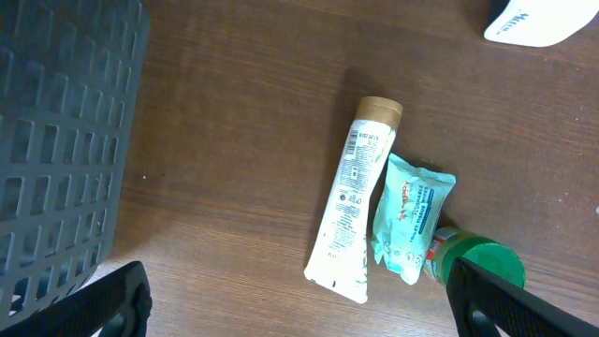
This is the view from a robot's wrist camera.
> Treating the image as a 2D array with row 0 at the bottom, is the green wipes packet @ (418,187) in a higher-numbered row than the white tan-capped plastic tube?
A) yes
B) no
A
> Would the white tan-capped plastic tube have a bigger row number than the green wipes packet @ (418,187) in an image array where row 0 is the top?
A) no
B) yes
B
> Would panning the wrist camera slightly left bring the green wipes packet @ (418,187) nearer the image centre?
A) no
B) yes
A
